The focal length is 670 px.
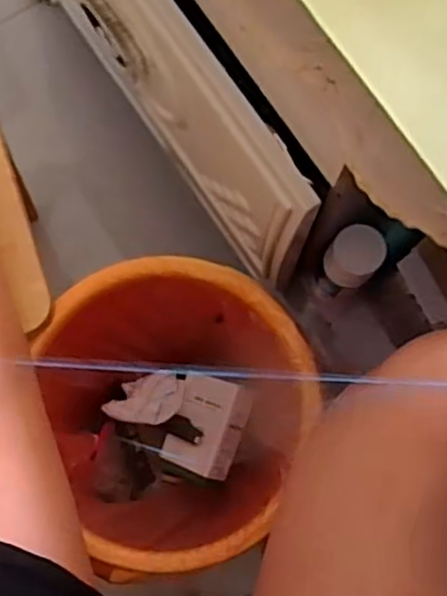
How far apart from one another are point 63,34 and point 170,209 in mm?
305

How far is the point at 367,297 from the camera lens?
2.334 ft

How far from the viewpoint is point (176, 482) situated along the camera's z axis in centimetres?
68.8

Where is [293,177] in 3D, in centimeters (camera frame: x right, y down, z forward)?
(5.3, -8.9, 56.0)

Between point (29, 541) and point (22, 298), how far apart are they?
21.5 centimetres

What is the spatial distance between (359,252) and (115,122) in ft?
2.115

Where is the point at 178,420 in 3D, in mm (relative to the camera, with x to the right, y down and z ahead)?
(-47, 128, 681)

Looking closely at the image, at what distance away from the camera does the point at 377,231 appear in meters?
0.647

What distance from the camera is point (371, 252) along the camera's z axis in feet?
2.116

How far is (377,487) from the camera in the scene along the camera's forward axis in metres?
0.328

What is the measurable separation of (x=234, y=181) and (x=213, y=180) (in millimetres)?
53

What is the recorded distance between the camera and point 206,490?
665mm

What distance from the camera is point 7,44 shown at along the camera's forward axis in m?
1.085

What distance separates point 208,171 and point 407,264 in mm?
228

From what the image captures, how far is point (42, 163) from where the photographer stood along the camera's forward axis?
1193 mm

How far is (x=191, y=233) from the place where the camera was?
1.192m

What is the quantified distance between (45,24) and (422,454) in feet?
3.130

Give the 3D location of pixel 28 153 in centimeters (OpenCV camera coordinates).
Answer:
(-33.3, -23.5, 118.3)
